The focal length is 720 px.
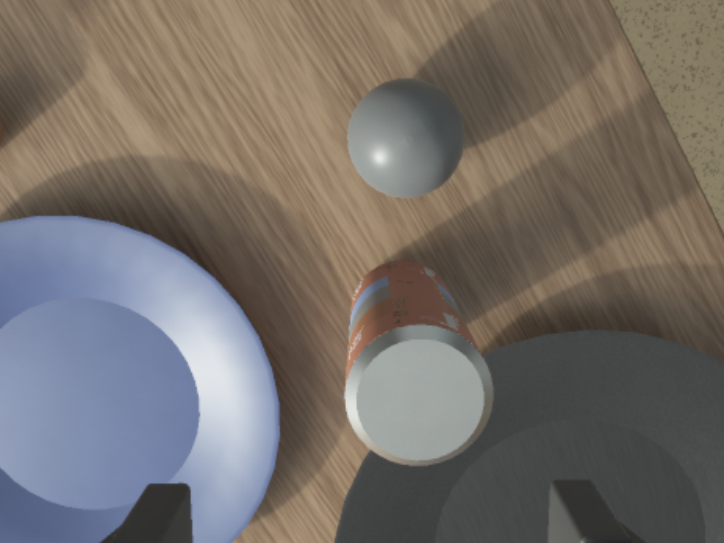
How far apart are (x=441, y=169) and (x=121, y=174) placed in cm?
16.5

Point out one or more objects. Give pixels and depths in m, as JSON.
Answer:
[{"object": "ball", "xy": [405, 138], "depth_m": 0.310}, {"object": "plate", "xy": [69, 396], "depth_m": 0.388}, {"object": "can", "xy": [413, 368], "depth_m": 0.248}]

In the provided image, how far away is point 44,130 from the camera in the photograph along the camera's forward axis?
0.365 meters

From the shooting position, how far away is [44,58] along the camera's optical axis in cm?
35.8

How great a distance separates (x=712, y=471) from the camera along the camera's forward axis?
0.392 meters

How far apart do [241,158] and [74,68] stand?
0.302ft

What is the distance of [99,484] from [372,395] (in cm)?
22.2

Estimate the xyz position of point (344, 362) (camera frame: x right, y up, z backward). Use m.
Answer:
(-0.009, -0.049, -0.388)

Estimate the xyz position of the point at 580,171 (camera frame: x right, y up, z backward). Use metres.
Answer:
(0.113, 0.052, -0.367)

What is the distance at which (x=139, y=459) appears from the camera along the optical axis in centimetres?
39.5

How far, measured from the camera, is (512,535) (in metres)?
0.403

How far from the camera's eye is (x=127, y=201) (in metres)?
0.372

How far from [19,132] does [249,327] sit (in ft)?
0.497

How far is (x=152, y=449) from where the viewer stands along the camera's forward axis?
0.394m

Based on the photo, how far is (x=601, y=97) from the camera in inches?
14.18
